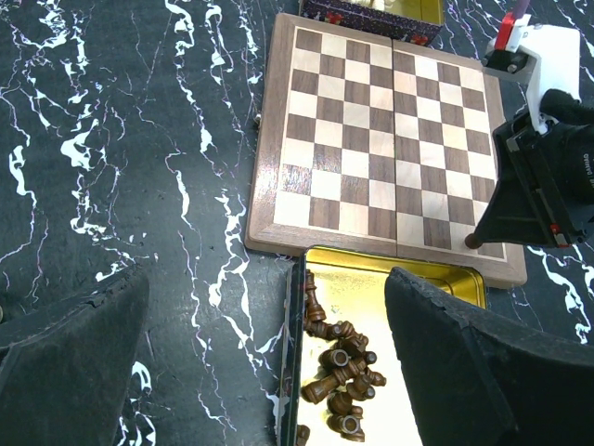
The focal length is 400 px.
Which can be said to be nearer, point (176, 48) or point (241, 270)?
point (241, 270)

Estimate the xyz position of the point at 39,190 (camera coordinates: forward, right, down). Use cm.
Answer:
(35.1, -23.6, -3.0)

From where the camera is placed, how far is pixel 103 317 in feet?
0.345

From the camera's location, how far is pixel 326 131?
1.384ft

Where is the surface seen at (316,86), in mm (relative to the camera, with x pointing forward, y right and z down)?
(441, 20, -148)

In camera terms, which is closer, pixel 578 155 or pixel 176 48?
pixel 578 155

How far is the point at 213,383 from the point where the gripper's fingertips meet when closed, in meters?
0.222

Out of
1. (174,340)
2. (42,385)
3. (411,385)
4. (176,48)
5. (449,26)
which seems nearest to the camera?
(42,385)

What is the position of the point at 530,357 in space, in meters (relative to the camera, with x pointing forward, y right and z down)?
(0.070, 0.040, 0.023)

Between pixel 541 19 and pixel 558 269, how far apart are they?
0.403 meters

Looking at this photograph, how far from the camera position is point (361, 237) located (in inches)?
15.17

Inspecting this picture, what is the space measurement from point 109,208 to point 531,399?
364mm

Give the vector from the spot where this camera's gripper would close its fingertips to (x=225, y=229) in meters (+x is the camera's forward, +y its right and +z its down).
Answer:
(0.233, -0.057, -0.013)

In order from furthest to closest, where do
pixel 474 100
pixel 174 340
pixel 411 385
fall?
pixel 474 100, pixel 174 340, pixel 411 385

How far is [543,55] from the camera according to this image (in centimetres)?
27.0

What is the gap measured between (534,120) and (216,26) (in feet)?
1.178

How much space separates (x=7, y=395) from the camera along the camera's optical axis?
66 millimetres

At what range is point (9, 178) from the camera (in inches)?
13.69

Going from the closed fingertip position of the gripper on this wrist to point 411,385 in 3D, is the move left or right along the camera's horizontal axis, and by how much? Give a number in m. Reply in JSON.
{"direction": "right", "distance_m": 0.047}

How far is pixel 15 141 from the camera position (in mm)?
361

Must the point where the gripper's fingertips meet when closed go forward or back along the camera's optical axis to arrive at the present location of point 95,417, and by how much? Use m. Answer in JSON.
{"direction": "back", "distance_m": 0.049}

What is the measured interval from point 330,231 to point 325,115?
0.131m

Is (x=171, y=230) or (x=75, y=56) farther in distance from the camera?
(x=75, y=56)

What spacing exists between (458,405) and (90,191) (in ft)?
1.182

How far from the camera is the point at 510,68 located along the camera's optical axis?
283 millimetres

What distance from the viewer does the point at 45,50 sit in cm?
40.4

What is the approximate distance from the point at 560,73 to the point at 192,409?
0.364 m
